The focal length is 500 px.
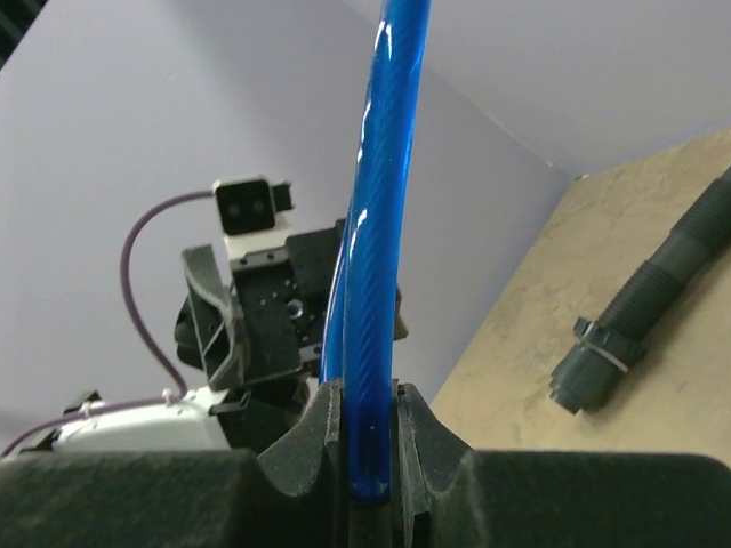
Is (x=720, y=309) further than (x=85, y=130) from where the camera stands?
No

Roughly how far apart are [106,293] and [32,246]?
14.5 cm

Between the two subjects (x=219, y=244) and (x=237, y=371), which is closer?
(x=237, y=371)

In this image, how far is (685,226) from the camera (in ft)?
1.528

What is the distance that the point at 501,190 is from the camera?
92.9 cm

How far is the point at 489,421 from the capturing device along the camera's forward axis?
25.90 inches

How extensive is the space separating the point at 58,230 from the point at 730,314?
3.130 ft

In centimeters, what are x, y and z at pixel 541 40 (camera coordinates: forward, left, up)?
(66.5, -24.0, 31.7)

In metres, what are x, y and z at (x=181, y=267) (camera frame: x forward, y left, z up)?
(0.875, 0.322, 0.011)

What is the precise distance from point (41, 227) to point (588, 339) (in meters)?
0.869

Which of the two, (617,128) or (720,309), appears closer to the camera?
(720,309)

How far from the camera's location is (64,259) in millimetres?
859

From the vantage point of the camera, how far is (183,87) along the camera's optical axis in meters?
0.869

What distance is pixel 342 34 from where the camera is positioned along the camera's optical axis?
0.893 meters

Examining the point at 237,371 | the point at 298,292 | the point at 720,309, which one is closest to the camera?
the point at 237,371

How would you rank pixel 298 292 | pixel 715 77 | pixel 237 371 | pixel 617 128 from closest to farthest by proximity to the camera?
pixel 237 371 → pixel 298 292 → pixel 715 77 → pixel 617 128

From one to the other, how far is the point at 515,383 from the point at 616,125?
40.8 cm

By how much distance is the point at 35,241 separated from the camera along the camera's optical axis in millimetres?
853

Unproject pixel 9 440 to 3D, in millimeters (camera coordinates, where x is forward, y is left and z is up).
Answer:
(859, 613, -287)

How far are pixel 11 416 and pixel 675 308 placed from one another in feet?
3.319

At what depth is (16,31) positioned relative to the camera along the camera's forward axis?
7.941 feet

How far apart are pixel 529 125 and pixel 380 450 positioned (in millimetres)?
861

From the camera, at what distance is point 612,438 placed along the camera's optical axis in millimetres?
446
